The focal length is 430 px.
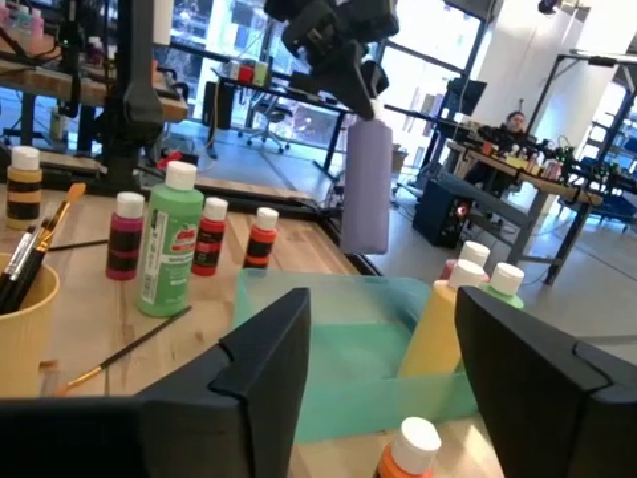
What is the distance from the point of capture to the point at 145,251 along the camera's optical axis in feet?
1.469

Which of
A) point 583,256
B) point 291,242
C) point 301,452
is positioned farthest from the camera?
point 583,256

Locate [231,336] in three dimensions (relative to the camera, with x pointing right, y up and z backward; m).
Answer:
(-0.015, -0.017, -0.078)

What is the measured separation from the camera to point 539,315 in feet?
9.336

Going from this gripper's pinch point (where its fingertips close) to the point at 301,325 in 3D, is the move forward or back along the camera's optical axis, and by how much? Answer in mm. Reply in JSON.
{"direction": "back", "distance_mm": 17}

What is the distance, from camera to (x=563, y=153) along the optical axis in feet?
10.661

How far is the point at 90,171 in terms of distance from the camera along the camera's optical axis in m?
0.732

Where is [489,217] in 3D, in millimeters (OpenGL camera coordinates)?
(1485, 191, -3647)

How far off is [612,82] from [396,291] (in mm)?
5391

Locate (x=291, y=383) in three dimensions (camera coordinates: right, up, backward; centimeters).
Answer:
(-0.5, -2.8, -8.4)

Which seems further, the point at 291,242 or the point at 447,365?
the point at 291,242

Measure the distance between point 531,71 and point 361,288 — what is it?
5.297 meters

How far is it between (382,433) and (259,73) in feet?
13.346

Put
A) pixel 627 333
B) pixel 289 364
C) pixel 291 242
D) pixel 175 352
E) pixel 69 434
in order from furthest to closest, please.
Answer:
pixel 627 333
pixel 291 242
pixel 175 352
pixel 289 364
pixel 69 434

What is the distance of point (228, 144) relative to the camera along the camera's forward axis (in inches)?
182.46

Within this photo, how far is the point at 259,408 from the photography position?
0.211ft

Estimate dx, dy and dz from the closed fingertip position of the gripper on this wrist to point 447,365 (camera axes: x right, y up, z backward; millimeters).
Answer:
(102, -101, -286)

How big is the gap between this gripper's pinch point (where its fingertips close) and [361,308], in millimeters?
451

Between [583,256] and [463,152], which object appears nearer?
[463,152]

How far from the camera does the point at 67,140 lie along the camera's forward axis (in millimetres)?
2816

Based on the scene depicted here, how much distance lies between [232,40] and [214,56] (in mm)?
352

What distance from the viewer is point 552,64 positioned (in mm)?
4728

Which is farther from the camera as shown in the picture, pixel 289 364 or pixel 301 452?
pixel 301 452

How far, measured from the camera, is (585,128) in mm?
4530

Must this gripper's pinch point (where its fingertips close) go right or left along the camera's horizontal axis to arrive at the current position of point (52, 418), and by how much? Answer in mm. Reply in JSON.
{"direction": "left", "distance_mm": 40}

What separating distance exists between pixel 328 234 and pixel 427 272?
2.306m

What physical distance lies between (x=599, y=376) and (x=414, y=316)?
0.527 metres
